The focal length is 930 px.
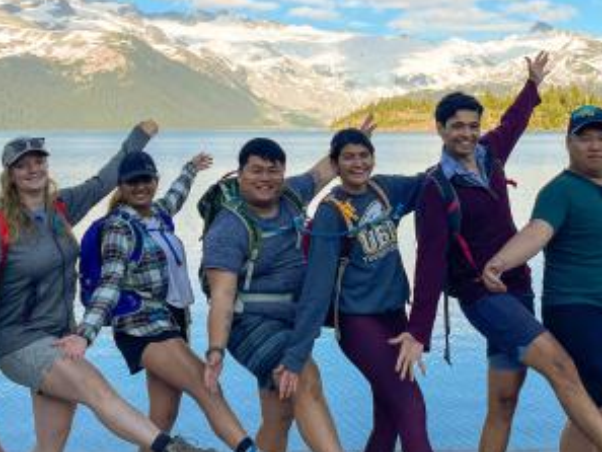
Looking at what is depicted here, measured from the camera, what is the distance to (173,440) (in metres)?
6.25

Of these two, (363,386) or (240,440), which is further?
(363,386)

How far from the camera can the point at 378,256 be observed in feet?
20.6

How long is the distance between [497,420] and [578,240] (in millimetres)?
1432

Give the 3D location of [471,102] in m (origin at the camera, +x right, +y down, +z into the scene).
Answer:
(1.16, -0.84, 6.23)

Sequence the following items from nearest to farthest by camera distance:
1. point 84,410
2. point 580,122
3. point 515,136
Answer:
point 580,122
point 515,136
point 84,410

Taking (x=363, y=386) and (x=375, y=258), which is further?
(x=363, y=386)

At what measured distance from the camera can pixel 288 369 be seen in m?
6.22

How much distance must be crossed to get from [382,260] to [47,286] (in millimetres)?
2190

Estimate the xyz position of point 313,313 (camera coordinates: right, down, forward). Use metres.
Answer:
(0.09, 0.56, 6.18)

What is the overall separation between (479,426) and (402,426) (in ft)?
29.3

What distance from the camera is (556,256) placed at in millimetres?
5989

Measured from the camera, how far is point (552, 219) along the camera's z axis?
581 centimetres

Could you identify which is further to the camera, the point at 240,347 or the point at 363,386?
the point at 363,386

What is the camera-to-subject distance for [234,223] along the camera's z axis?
20.7 feet

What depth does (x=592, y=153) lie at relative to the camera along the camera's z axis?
5.83 meters

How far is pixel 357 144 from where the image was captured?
6240 millimetres

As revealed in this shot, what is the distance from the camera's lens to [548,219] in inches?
229

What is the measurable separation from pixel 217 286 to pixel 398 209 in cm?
136

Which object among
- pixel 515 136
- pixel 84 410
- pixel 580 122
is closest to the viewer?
pixel 580 122

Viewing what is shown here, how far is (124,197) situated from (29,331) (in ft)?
3.50

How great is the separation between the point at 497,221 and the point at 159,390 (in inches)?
105

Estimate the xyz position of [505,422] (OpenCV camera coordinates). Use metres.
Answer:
(1.42, 1.36, 6.45)
